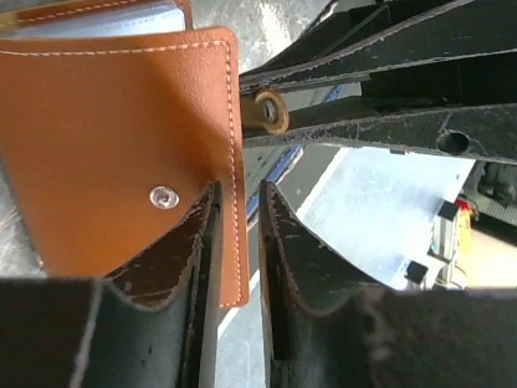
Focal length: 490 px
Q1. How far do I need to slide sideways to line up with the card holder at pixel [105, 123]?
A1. Left: 3.8 centimetres

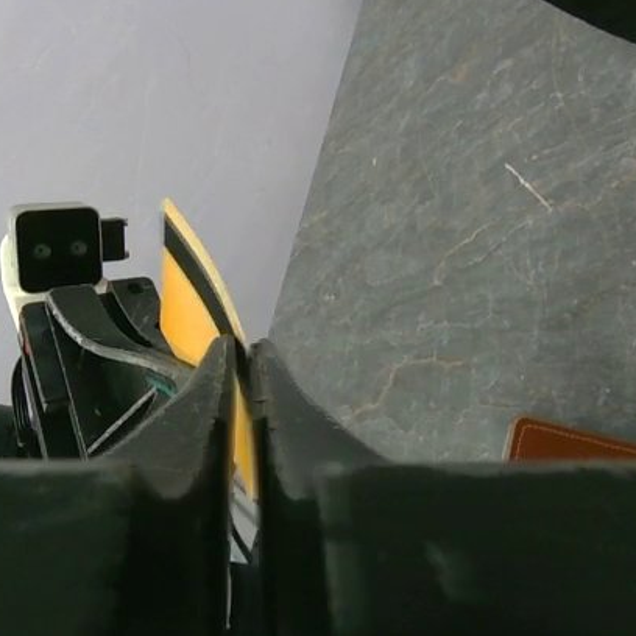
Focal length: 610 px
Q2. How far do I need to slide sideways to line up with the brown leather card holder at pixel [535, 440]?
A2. Right: 16.6 centimetres

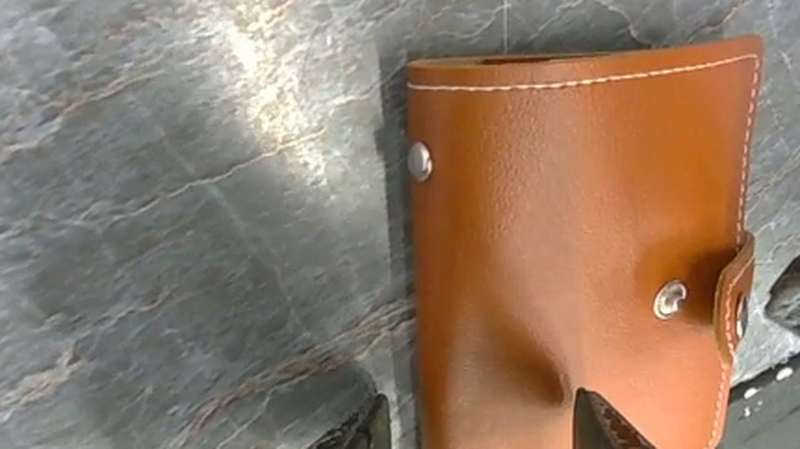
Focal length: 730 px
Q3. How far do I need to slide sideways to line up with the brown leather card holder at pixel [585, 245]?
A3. Right: 2.1 centimetres

